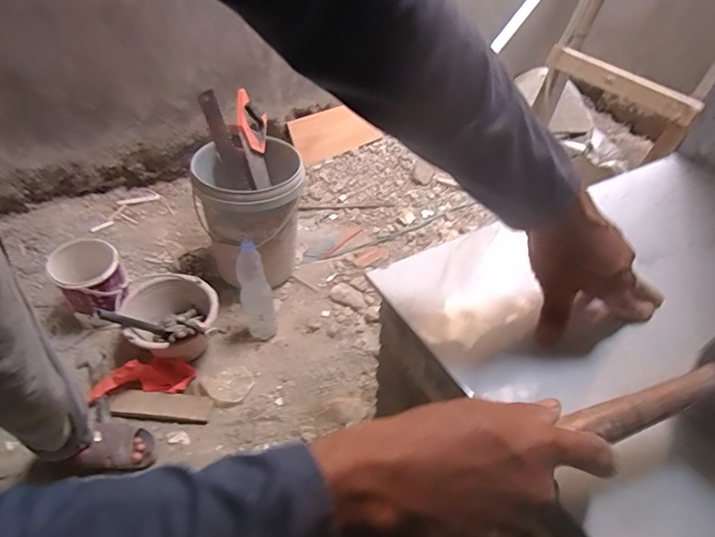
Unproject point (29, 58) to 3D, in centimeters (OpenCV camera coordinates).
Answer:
(-97.2, -61.5, 134.9)

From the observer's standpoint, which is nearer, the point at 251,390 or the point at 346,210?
the point at 251,390

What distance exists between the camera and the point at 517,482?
244 mm

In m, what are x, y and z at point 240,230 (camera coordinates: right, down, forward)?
(-0.340, -0.103, 1.308)

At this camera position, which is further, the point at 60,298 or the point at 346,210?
the point at 346,210

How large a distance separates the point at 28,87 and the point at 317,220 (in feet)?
3.320

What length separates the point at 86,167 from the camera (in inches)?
63.97

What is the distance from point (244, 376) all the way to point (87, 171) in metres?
1.021

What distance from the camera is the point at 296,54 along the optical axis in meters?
0.313

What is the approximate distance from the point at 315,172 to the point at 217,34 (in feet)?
2.004

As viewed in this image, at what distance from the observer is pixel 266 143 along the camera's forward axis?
143.7 cm

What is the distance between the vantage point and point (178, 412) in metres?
1.151

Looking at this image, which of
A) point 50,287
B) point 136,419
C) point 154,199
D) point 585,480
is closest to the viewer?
point 585,480

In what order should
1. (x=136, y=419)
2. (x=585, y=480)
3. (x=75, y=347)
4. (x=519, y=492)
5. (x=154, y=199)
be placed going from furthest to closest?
(x=154, y=199) > (x=75, y=347) > (x=136, y=419) > (x=585, y=480) > (x=519, y=492)

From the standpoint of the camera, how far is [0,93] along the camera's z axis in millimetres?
1370

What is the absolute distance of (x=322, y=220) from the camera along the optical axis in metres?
1.785

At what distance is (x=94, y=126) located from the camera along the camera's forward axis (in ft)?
5.068

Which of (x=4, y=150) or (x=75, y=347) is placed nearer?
(x=75, y=347)

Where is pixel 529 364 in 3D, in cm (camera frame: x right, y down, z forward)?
(14.9, 8.5, 40.4)

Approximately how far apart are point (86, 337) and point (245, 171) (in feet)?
2.312

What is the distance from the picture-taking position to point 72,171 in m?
1.609

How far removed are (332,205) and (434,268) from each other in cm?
140.1

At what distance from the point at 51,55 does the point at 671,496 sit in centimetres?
174.9
